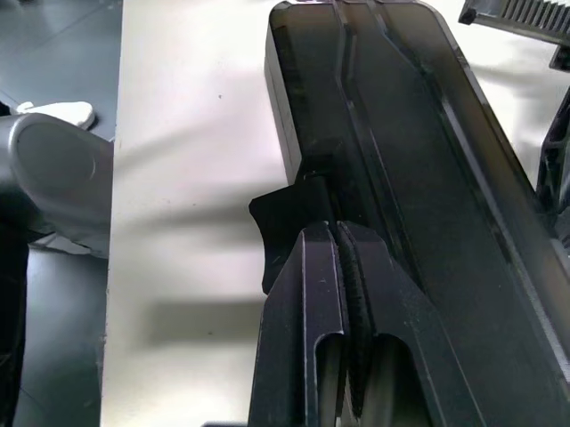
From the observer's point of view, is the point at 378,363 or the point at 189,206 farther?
the point at 189,206

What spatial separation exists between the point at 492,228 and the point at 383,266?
6.3 cm

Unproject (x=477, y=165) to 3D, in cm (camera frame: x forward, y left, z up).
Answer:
(12.2, -6.9, 1.7)

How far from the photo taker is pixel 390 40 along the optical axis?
0.148 meters

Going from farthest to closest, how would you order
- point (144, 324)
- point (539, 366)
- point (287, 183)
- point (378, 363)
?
point (287, 183) > point (144, 324) > point (539, 366) > point (378, 363)

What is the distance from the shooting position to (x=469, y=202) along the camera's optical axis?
11.5 cm

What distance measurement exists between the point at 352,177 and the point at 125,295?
0.291 feet

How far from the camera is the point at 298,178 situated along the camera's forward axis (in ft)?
0.394

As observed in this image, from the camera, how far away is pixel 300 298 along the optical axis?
0.216ft

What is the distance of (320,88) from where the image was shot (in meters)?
0.133

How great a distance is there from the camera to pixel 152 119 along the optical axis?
155 millimetres

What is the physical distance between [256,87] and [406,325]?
5.49 inches

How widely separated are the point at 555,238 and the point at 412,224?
46mm

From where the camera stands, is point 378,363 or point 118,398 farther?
point 118,398

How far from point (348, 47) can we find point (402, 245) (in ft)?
0.285

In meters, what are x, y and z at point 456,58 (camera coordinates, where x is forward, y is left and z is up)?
(0.145, -0.073, 0.065)

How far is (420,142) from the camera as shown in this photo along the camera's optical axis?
0.411 ft

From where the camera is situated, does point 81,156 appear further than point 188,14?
Yes

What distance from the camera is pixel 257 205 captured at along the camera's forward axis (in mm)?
132

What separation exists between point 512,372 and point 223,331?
0.286 feet

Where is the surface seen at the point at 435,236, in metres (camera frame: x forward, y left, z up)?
(0.109, -0.048, -0.007)

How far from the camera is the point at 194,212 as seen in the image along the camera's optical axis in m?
0.139

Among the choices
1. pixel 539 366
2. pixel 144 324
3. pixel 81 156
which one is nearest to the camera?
pixel 539 366
